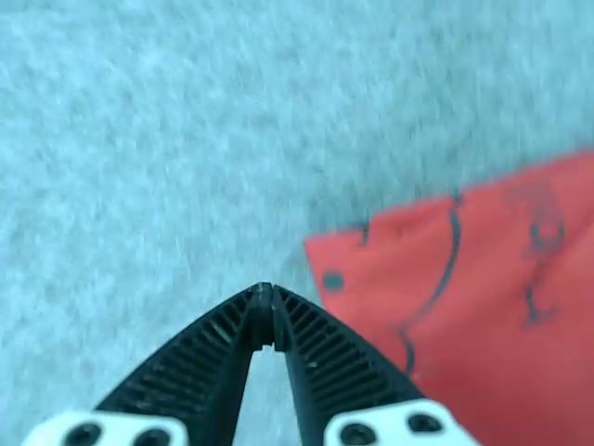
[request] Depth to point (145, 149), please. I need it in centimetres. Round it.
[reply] 19 centimetres.
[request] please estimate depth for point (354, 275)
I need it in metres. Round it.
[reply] 0.17 metres.
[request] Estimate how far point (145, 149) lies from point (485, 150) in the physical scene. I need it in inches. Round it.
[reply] 6 inches.
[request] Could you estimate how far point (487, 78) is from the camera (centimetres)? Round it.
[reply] 19 centimetres.
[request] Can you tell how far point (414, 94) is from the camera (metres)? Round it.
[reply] 0.19 metres.
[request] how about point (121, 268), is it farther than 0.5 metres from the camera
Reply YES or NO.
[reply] NO.
